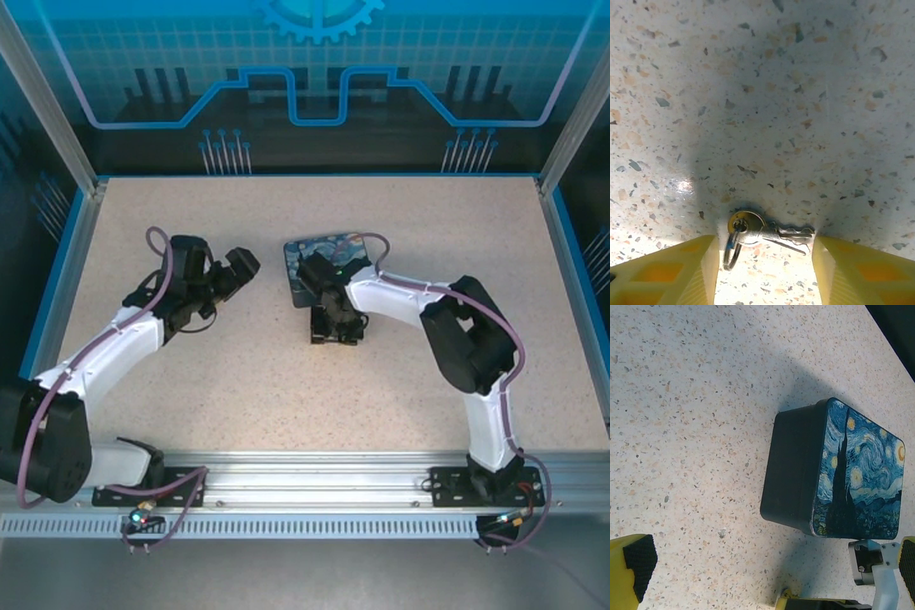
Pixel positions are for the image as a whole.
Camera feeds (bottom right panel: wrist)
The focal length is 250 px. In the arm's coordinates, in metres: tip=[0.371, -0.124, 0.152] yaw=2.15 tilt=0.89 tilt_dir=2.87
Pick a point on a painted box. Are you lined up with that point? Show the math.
Painted box: at (835, 470)
Spot straight below the gripper: (656, 507)
Gap right in the picture ≈ 0.134 m
Gap up in the picture ≈ 0.031 m
Picture right, in the arm's axes = (cos(yaw), sin(yaw)) = (cos(2.15), sin(2.15)) = (-0.547, 0.837)
Picture up, in the arm's axes = (-sin(yaw), cos(yaw)) = (-0.837, -0.547)
Move = gap right × picture right + gap up × picture up = 0.134 × (-0.547, 0.837) + 0.031 × (-0.837, -0.547) = (-0.099, 0.095) m
New position = tip + move = (0.371, -0.124) + (-0.099, 0.095) = (0.272, -0.029) m
Distance to move = √((-0.099)² + 0.095²) = 0.137 m
Lined up (within 0.02 m)? 0.137 ≥ 0.02, so no
